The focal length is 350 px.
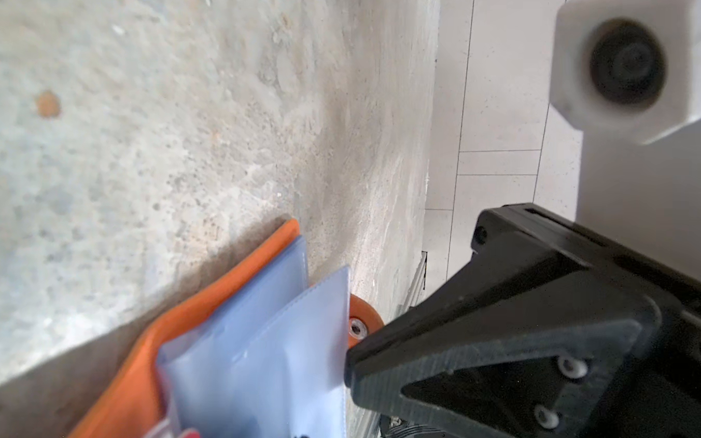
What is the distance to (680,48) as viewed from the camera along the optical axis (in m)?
0.086

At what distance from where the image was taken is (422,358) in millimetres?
107

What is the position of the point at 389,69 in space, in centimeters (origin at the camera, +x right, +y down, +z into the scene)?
(2.5, -10.0, 27.5)

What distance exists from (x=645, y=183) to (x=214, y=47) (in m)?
0.129

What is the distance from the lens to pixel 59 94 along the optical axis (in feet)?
0.156

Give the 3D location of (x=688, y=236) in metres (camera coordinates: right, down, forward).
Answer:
(0.094, 0.006, 0.118)

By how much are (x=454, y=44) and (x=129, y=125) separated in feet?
2.254

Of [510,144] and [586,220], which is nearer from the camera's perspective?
[586,220]

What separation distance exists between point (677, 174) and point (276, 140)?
11.2cm

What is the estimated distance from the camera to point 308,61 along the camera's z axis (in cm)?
13.6

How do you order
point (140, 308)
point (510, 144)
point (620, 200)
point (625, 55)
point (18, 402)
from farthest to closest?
point (510, 144) > point (620, 200) > point (625, 55) > point (140, 308) > point (18, 402)

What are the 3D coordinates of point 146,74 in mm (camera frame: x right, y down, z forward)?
(-39, -26, 63)

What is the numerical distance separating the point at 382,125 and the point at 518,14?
50.2cm

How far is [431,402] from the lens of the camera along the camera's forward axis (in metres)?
0.117

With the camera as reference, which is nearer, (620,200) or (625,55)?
(625,55)

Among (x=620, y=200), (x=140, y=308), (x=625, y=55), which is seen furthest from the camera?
(x=620, y=200)

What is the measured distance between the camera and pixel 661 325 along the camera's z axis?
11.0 cm

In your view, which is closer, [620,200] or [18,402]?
[18,402]

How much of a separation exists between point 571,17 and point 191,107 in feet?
0.310

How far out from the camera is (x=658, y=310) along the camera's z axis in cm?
10.8

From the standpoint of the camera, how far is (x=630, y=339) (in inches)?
4.21

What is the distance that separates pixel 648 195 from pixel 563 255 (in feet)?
0.087

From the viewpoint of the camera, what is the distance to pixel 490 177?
0.698 m
